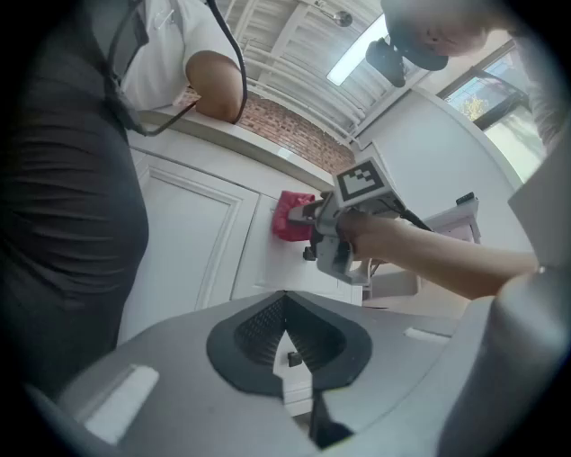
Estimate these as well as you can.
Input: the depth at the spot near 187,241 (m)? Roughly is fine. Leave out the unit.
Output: 0.21
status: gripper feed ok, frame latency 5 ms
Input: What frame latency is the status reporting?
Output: 5 ms
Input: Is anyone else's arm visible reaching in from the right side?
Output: Yes, one is.
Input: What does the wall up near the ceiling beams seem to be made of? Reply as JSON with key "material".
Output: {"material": "brick"}
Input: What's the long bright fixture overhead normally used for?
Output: It's used to light the room.
